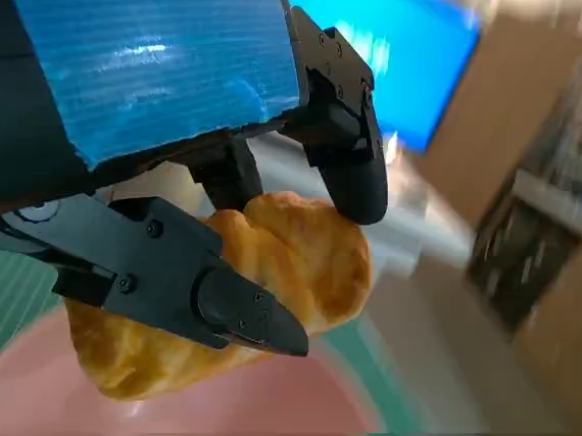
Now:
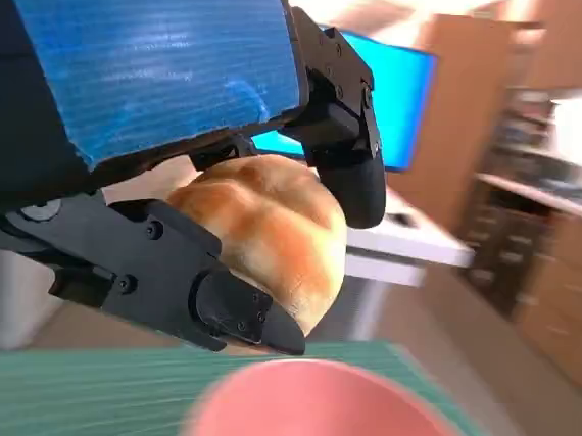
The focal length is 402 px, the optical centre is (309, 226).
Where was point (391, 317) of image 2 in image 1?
[388, 317]
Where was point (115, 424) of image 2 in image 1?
[2, 333]
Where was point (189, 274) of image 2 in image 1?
on the gripper
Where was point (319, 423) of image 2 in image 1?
[227, 385]
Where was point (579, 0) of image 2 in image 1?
out of view
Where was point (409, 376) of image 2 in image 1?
[369, 367]
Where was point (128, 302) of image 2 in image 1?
on the gripper
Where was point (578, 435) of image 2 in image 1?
out of view
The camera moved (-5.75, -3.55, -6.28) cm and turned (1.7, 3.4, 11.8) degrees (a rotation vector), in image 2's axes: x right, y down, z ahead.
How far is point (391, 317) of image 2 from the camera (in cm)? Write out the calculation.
Same point in image 1: (388, 317)
Lens distortion: small
Without the rotation = (388, 317) rotated by (-1.7, -3.4, -11.8) degrees = (382, 313)
Disparity in x = 382 - 391 = -9 px, too small to triangulate
Depth by eye ~ 210.3 cm
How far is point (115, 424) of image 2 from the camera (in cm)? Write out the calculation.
Same point in image 1: (2, 333)
Lens distortion: small
Without the rotation = (2, 333) rotated by (-1.7, -3.4, -11.8) degrees = (-9, 418)
Disparity in x = -9 - 115 = -124 px
Pixels from centre = -9 - 309 = -318 px
Depth = (focal length * move right - pixels from centre * move ahead) / disparity = (402 * (-5.75) - (-318) * (-6.28)) / (-124) = (-2311.5 - 1997.04) / (-124) = -4308.54 / (-124) = 34.7 cm
